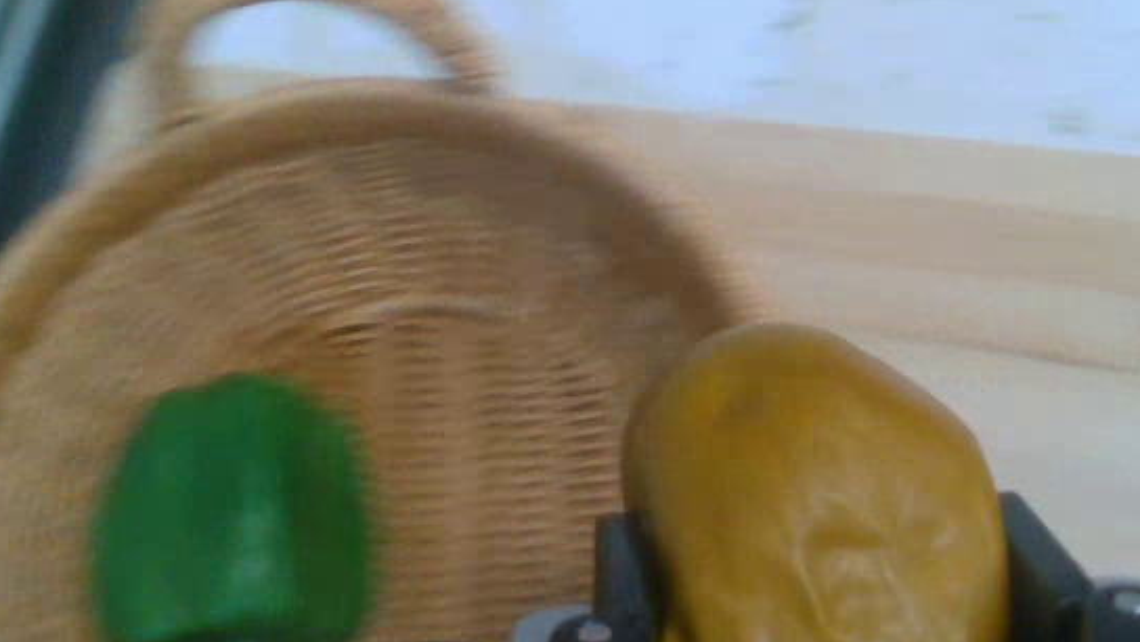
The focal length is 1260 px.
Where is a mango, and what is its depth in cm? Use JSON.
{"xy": [830, 550], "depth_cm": 15.3}
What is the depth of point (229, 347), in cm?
40.4
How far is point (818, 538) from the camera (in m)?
0.154
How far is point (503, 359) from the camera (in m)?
0.400
